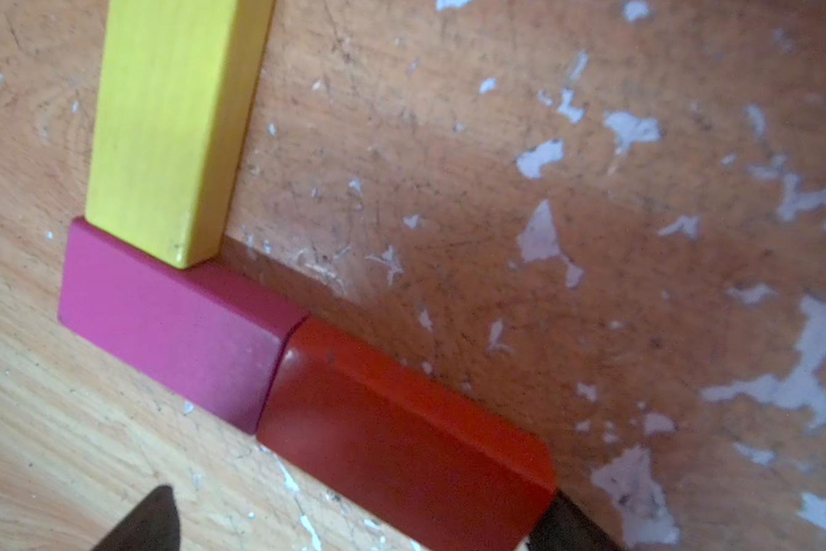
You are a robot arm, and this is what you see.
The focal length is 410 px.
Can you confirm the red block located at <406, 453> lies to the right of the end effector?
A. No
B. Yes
B.
